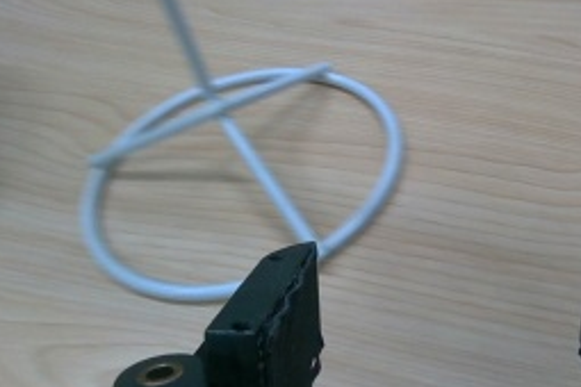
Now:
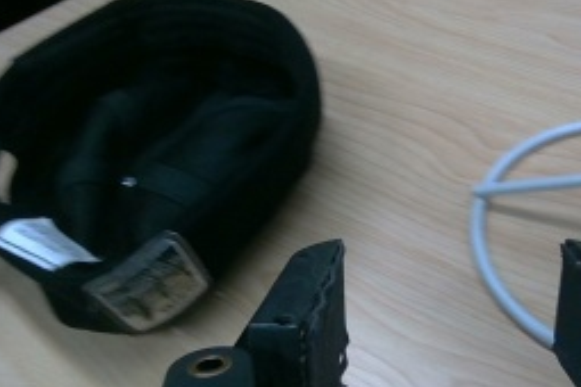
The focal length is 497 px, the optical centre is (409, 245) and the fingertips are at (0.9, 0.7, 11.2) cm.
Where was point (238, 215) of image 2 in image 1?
out of view
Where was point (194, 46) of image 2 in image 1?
out of view
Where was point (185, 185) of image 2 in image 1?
out of view
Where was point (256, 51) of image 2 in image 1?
out of view
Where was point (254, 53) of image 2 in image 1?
out of view
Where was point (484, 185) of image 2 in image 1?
[100, 154]
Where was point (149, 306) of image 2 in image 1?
out of view
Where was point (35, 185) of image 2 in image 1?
out of view
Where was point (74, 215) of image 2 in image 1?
out of view
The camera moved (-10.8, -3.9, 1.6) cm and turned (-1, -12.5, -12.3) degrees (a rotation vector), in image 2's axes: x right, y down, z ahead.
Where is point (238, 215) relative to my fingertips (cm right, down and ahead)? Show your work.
In image 1: out of view, so can't triangulate
Estimated depth ≈ 19.7 cm
Right of the camera = (x − centre x) × depth ÷ focal length = (238 − 409) × 19.7 ÷ 497 = -6.8 cm
Down from the camera = (y − centre y) × depth ÷ focal length = (215 − 245) × 19.7 ÷ 497 = -1.2 cm
Offset = (right, down, depth) − fingertips = (-6.8, -1.2, 19.7) − (0.9, 0.7, 11.2) = (-7.7, -1.9, 8.5) cm
Between the fingers? no
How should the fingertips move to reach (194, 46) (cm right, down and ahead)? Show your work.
In image 1: out of view, so can't triangulate
Estimated depth ≈ 27.9 cm
Right of the camera = (x − centre x) × depth ÷ focal length = (194 − 409) × 27.9 ÷ 497 = -12.1 cm
Down from the camera = (y − centre y) × depth ÷ focal length = (46 − 245) × 27.9 ÷ 497 = -11.2 cm
Offset = (right, down, depth) − fingertips = (-12.1, -11.2, 27.9) − (0.9, 0.7, 11.2) = (-13.0, -11.9, 16.7) cm
Between the fingers? no
